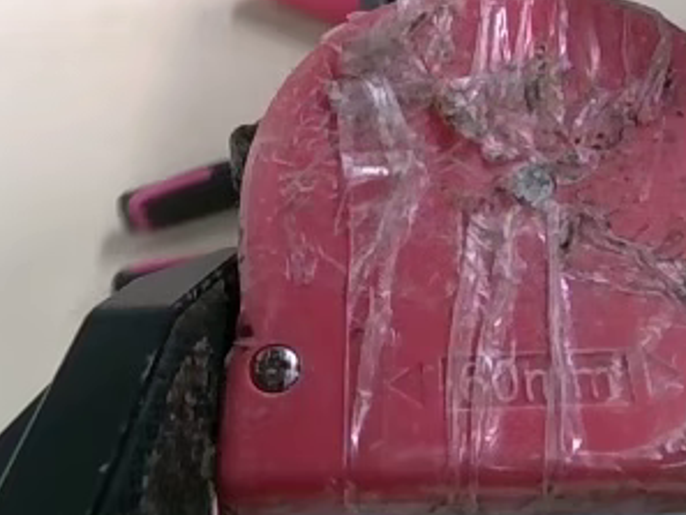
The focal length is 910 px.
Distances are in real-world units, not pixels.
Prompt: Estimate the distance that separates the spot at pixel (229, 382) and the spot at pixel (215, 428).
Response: 0.004 m.

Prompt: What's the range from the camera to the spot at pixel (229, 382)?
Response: 0.087 m.

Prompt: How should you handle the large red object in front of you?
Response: Grip it firmly by its hard sides, keeping clear of the loose, peeling clear tape that could stick or slip.

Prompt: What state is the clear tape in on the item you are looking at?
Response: Wrinkled, dirty and peeling

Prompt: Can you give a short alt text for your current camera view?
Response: Close-up of a worn red plastic casing patched with clear tape, with black-and-pink objects on a pale surface behind it.

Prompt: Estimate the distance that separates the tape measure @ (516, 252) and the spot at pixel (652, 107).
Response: 0.023 m.

